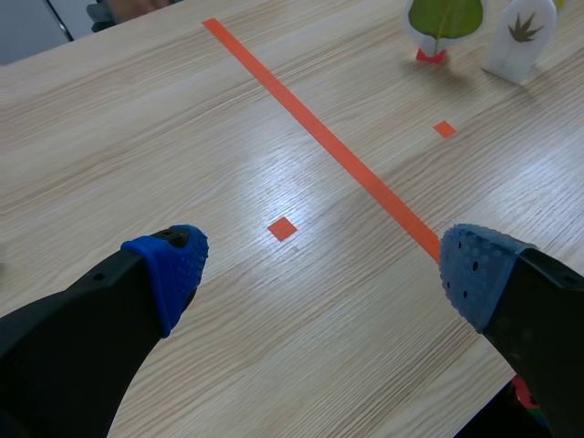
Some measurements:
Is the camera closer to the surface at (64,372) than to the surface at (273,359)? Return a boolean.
True
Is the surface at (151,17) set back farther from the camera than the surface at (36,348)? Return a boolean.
True
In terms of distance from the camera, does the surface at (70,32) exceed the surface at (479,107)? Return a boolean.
True
